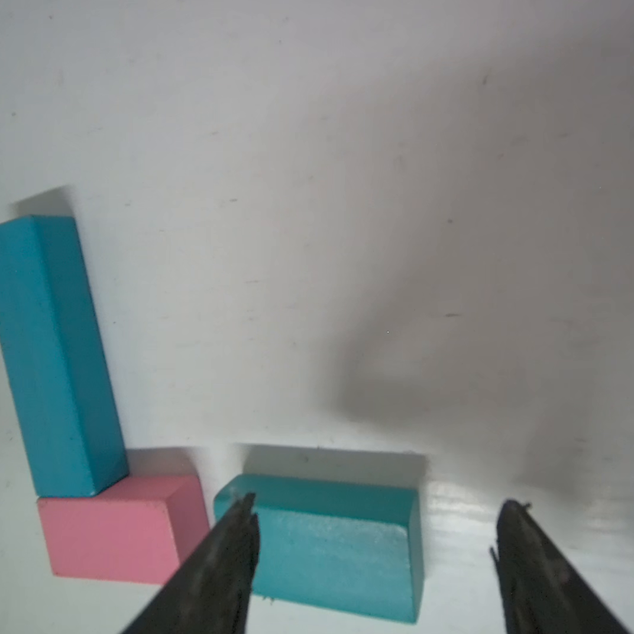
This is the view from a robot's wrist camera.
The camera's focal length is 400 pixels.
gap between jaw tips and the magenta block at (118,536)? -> Looks like 3.8 inches.
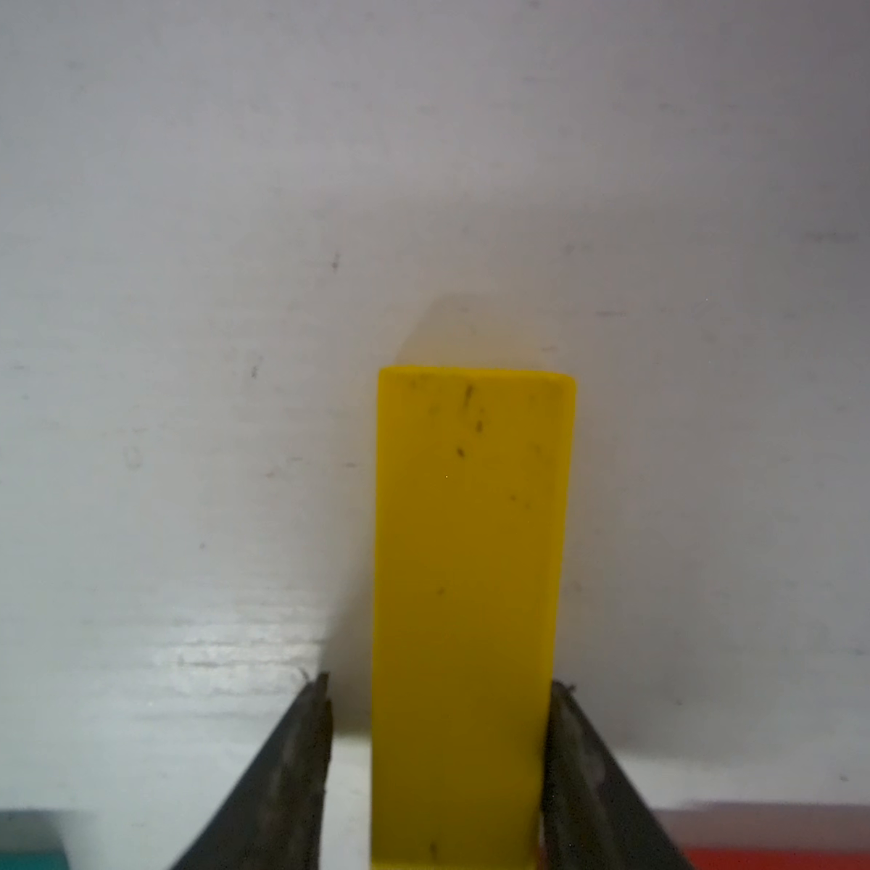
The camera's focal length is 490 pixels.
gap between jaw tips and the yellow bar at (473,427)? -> Looks like 2.2 inches.
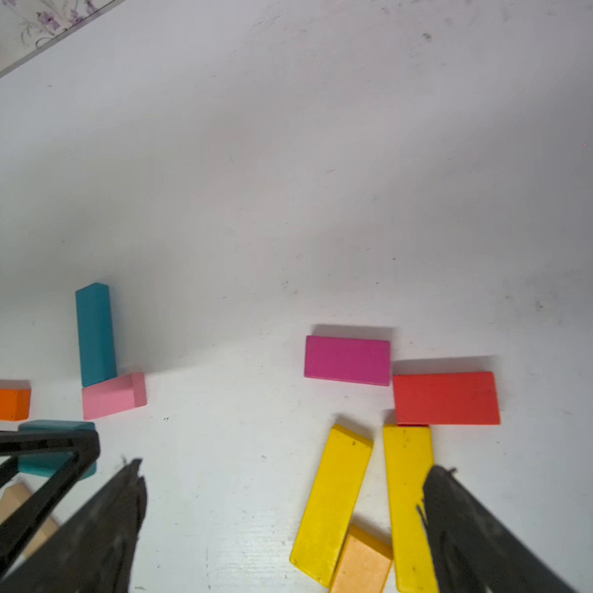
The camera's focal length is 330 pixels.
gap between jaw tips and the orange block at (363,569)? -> Looks like 6.8 inches.
